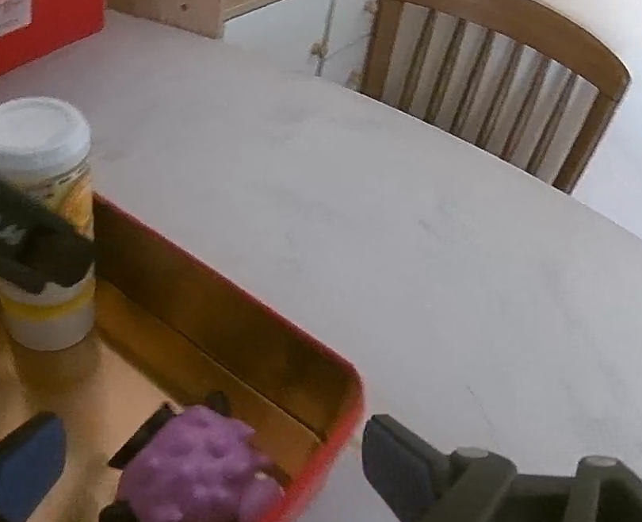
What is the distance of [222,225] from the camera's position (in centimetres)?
34.4

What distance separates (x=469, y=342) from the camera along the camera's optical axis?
1.049ft

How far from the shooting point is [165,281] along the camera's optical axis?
0.246 m

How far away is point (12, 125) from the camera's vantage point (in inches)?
7.34

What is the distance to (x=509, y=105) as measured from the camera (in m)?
0.997

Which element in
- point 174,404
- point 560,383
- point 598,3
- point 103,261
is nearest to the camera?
point 174,404

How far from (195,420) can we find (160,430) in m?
0.014

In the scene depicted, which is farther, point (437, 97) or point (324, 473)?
point (437, 97)

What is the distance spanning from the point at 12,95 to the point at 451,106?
816 mm

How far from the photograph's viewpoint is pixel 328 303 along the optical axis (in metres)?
0.318

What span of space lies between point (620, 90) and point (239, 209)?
0.761 m

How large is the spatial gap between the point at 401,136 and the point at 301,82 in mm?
105

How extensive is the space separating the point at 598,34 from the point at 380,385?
0.907m

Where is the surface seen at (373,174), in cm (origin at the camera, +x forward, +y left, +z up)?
(41.8, -3.8, 6.1)

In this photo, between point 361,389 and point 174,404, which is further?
point 174,404

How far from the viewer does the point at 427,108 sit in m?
1.065

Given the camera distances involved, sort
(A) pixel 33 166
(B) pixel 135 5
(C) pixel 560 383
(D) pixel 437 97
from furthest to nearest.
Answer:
(D) pixel 437 97 > (B) pixel 135 5 > (C) pixel 560 383 > (A) pixel 33 166

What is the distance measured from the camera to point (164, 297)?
25.3 cm

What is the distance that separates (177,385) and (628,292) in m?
0.321

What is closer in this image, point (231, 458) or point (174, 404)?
point (231, 458)

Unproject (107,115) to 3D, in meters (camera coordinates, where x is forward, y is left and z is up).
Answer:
(0.410, 0.155, 0.110)

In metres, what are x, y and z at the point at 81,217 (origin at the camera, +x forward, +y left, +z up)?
(0.208, 0.089, 0.017)

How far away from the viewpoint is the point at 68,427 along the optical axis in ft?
0.741
